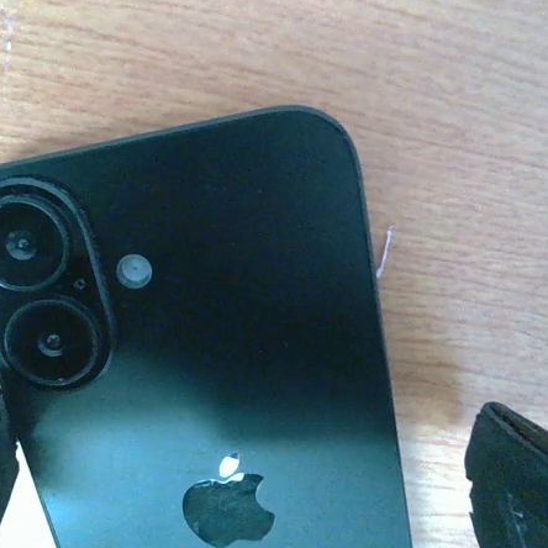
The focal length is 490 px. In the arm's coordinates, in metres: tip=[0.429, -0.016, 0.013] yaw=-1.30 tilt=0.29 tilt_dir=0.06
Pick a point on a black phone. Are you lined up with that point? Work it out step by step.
Black phone: at (203, 351)
Going straight down, the gripper lands at: (245, 413)
Gap right in the image: about -0.008 m
Gap up in the image: about 0.015 m
Image right, in the arm's axes = (cos(yaw), sin(yaw)) = (cos(-1.30), sin(-1.30)) = (0.267, -0.964)
Image up, in the arm's axes = (-sin(yaw), cos(yaw)) = (0.964, 0.267)
Move = gap right * image right + gap up * image up = -0.008 * (0.267, -0.964) + 0.015 * (0.964, 0.267) = (0.012, 0.012) m
New position = tip + move = (0.429, -0.016) + (0.012, 0.012) = (0.441, -0.004) m
Distance to move = sqrt(0.012^2 + 0.012^2) = 0.017 m
Lined up (within 0.02 m)? 0.017 < 0.02, so yes
